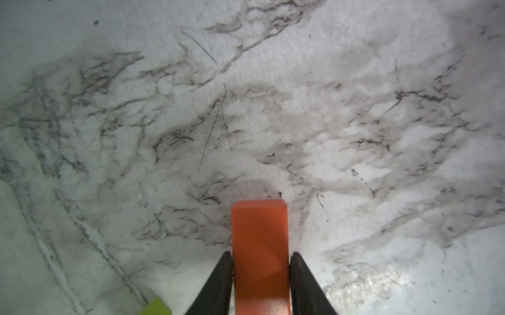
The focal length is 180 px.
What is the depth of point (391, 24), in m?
0.101
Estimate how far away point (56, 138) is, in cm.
10.6
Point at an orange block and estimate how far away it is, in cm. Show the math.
Pixel: (258, 217)
Endpoints: (233, 259), (288, 257)
Apparent size = sqrt((288 - 233)^2 + (259 - 257)^2) = 55 px
True size ≈ 2.6 cm
Depth = focal length * true size / apparent size = 180 * 2.6 / 55 = 8.5 cm
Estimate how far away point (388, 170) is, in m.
0.104
